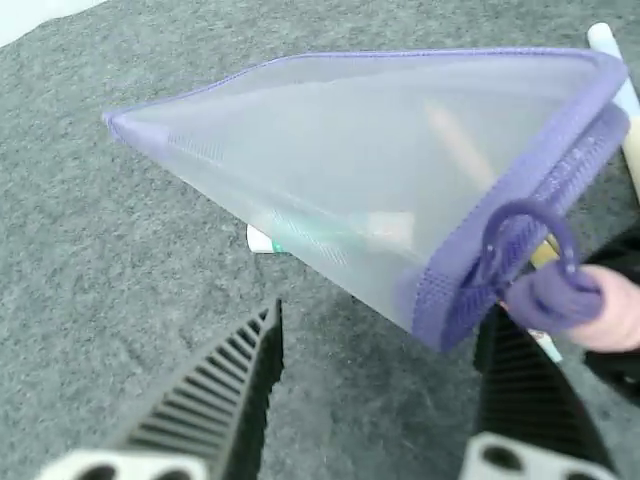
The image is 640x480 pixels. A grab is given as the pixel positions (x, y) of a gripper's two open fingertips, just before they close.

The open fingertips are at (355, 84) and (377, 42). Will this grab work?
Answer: Yes

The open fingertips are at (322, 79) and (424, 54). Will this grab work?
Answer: No

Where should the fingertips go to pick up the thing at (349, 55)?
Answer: [[351, 90], [377, 36]]

